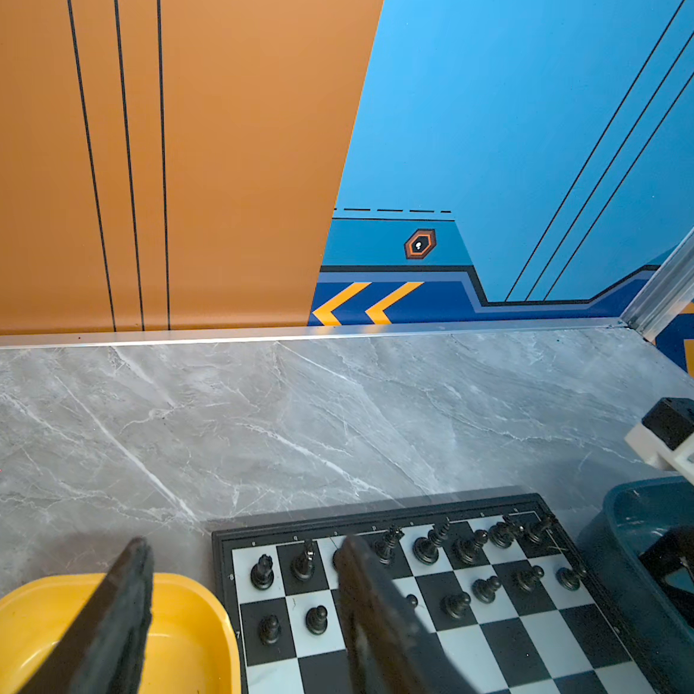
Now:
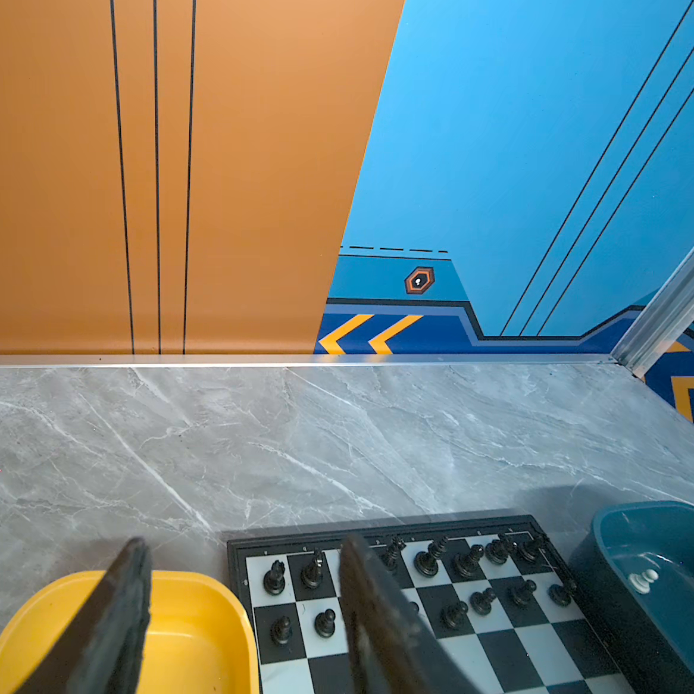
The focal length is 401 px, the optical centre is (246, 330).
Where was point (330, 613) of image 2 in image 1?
[322, 609]
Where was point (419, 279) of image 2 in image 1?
[420, 243]
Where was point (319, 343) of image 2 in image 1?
[313, 314]
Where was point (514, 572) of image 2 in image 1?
[519, 555]
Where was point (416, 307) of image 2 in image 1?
[417, 273]
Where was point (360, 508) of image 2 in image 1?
[356, 490]
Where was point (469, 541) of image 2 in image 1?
[472, 525]
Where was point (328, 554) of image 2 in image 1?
[321, 543]
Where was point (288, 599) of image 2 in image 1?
[278, 593]
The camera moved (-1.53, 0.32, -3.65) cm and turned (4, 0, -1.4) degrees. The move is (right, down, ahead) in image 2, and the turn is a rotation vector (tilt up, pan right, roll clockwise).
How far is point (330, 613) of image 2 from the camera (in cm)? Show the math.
Same point in image 1: (322, 609)
Lens distortion: small, but non-square pixels can throw off triangulation
Depth by eye ≈ 31.2 cm
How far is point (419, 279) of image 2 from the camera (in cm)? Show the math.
Same point in image 1: (420, 243)
Lens distortion: small
Corrected for the turn = (420, 243) rotated by (-4, 0, 1.4) degrees = (420, 276)
Disparity in y = 276 - 279 = -3 px, too small to triangulate
Depth by eye ≈ 58.4 cm
